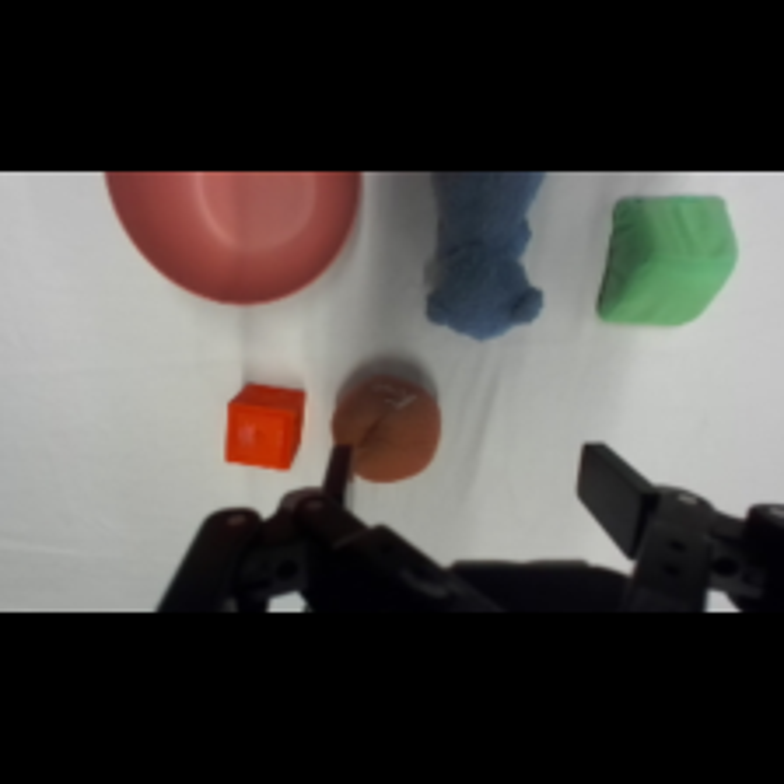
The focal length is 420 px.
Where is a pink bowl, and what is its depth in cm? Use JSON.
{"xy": [236, 229], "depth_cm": 34.7}
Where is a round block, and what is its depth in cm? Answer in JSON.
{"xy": [390, 421], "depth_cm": 33.3}
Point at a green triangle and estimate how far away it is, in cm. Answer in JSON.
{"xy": [666, 260], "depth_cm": 30.2}
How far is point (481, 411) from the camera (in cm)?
39.2
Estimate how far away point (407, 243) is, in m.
0.350
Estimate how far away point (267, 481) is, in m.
0.418
